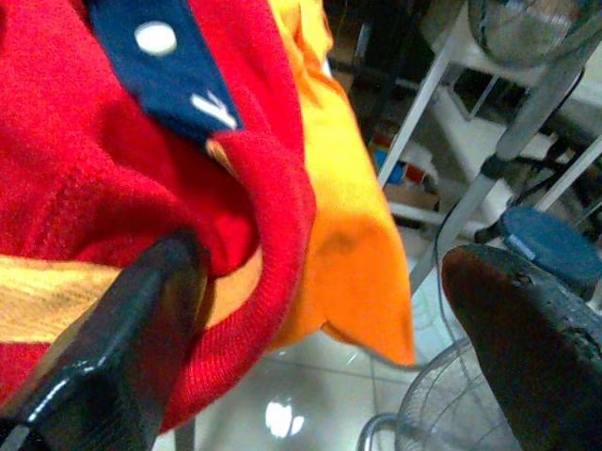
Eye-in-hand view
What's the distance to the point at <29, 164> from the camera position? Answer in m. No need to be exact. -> 0.08
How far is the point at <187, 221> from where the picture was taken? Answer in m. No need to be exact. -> 0.10
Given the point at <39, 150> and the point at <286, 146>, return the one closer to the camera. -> point at <39, 150>
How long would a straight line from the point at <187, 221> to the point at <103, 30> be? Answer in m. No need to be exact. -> 0.08
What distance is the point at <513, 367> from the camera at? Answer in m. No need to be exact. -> 0.08
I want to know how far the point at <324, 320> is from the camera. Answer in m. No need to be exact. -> 0.14
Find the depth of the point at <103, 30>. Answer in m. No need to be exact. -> 0.13
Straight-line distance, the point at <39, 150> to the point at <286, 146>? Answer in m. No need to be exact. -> 0.07
